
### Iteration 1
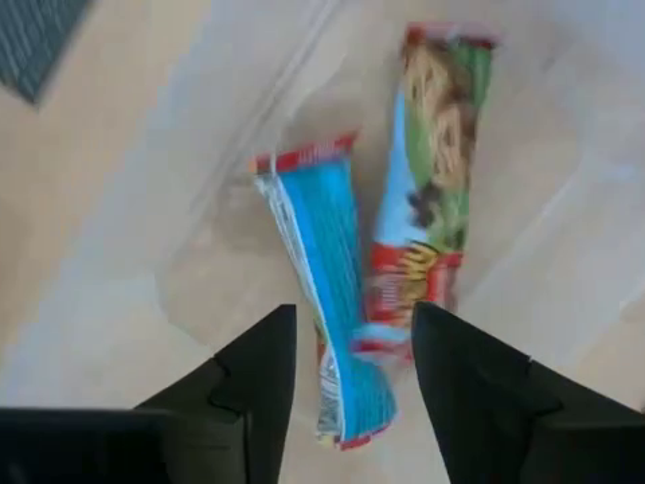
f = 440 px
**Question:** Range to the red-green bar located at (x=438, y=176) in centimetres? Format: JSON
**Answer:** {"estimate_cm": 15.5}

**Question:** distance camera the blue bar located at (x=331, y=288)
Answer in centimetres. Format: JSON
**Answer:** {"estimate_cm": 16.2}

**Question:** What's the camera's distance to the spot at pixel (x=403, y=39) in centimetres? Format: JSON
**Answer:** {"estimate_cm": 16.9}

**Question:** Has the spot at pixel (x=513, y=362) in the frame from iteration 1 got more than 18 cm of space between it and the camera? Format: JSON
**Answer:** {"estimate": false}


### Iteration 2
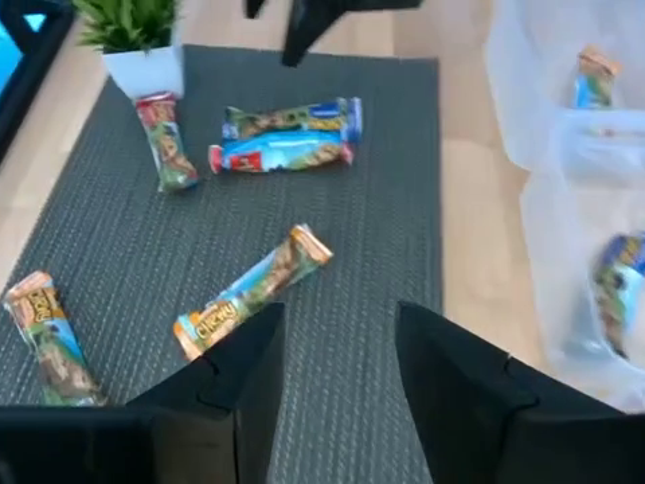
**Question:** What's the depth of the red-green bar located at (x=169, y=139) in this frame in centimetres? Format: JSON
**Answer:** {"estimate_cm": 39.4}

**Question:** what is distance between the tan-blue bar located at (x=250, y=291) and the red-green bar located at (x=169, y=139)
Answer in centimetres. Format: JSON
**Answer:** {"estimate_cm": 17.0}


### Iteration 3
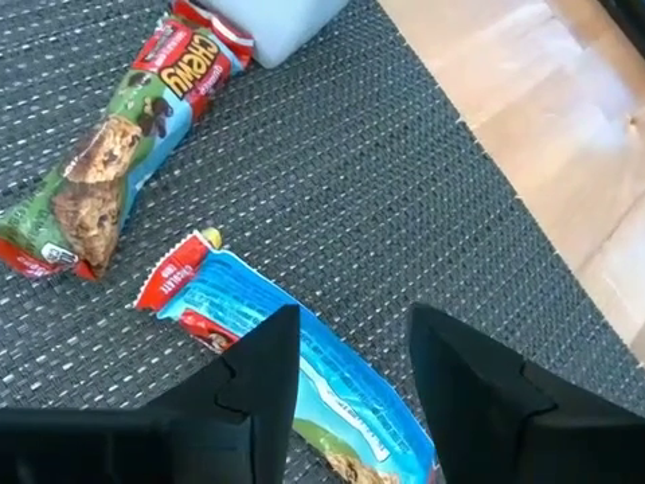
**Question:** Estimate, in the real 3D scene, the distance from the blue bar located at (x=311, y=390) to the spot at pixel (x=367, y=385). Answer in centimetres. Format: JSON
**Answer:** {"estimate_cm": 2.0}

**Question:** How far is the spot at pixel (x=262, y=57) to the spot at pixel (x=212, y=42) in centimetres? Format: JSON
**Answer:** {"estimate_cm": 2.4}

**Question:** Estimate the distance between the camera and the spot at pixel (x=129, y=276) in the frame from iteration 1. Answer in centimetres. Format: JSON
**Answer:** {"estimate_cm": 18.7}

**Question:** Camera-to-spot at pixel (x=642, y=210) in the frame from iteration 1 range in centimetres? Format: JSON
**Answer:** {"estimate_cm": 18.8}

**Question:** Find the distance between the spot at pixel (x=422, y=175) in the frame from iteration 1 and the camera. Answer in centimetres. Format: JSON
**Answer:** {"estimate_cm": 15.5}

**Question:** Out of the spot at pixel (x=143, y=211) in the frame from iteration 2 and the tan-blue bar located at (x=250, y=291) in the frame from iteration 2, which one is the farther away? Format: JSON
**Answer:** {"estimate": "spot at pixel (x=143, y=211) in the frame from iteration 2"}

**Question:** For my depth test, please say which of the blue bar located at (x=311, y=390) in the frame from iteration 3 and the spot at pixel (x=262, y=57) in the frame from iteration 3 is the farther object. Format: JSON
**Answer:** {"estimate": "spot at pixel (x=262, y=57) in the frame from iteration 3"}

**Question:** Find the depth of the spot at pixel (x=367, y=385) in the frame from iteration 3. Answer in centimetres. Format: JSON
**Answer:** {"estimate_cm": 15.1}

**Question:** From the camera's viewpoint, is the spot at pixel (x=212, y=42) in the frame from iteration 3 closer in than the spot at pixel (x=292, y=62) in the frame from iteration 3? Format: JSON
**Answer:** {"estimate": true}

